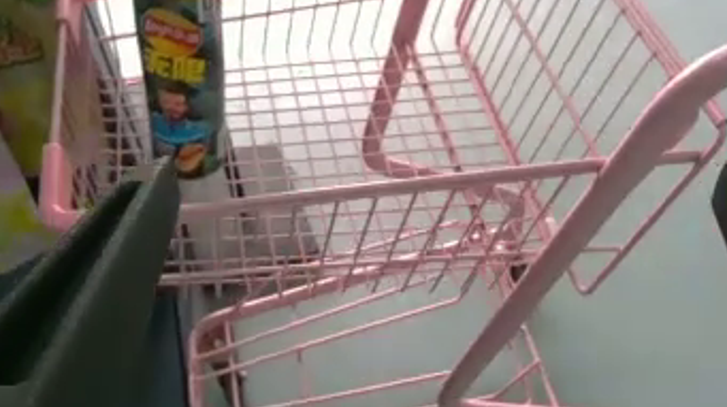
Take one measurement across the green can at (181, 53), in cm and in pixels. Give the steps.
Physical span ≈ 6.0 cm
Edge pixels: (141, 53), (220, 53)
Span in pixels = 220 − 141 = 79 px
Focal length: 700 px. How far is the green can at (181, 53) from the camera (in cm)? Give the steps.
Distance = focal length × physical span ÷ span in pixels = 700 × 6.0 ÷ 79 = 53.2 cm
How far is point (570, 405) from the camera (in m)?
1.181
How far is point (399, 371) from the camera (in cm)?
118.2
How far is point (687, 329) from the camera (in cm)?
126.9
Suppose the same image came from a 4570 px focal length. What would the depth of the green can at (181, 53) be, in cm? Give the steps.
Distance = focal length × physical span ÷ span in pixels = 4570 × 6.0 ÷ 79 = 347.1 cm
